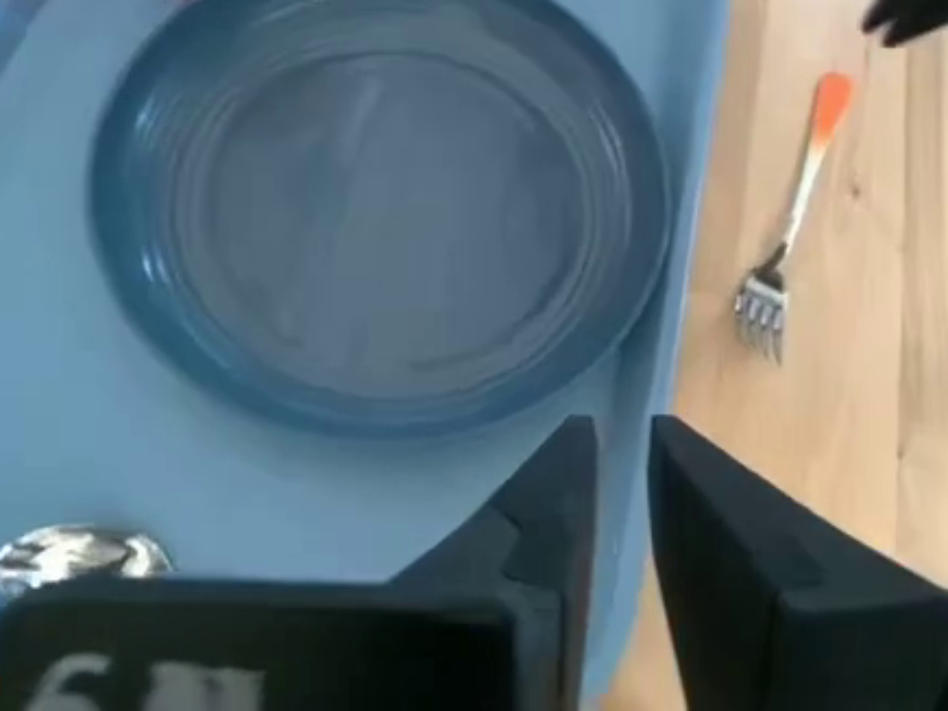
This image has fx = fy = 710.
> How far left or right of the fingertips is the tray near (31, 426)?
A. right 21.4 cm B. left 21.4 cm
B. left 21.4 cm
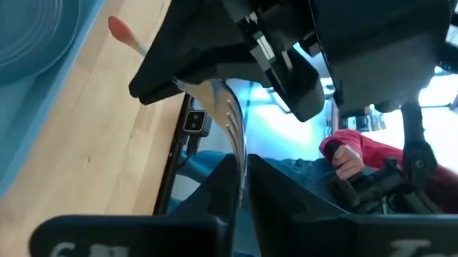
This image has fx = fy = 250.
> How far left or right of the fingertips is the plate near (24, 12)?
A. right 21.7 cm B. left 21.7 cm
B. left 21.7 cm
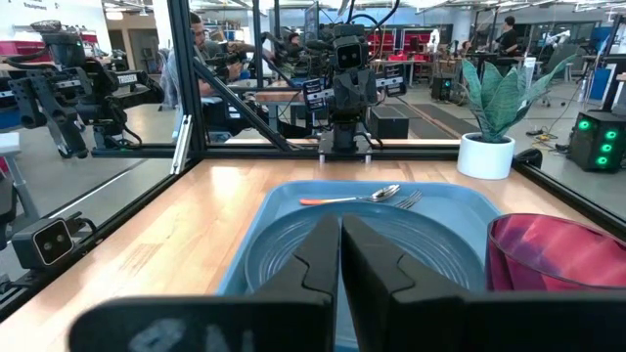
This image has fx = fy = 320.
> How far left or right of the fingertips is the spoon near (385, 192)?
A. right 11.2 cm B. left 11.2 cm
A. right 11.2 cm
